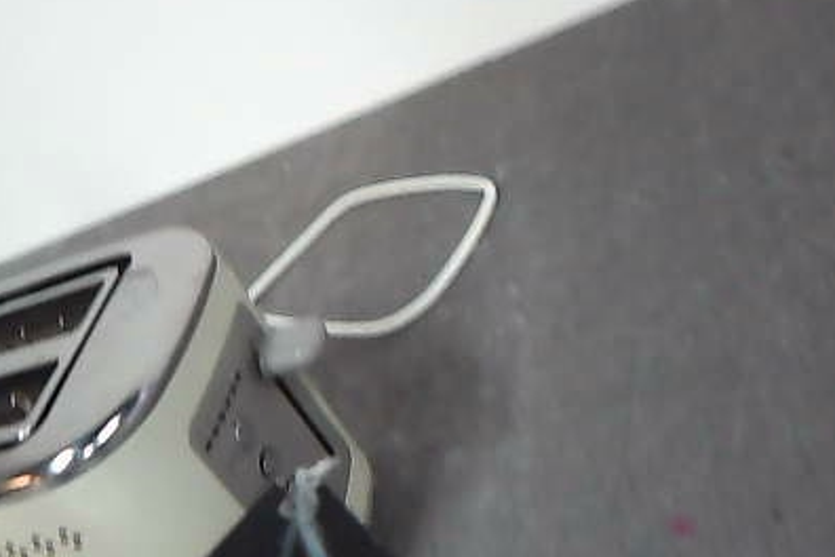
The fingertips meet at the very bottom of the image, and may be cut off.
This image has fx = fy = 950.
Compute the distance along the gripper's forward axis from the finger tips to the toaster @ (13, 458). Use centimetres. 21
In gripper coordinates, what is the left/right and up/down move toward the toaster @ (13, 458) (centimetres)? 11 to the left, 10 down
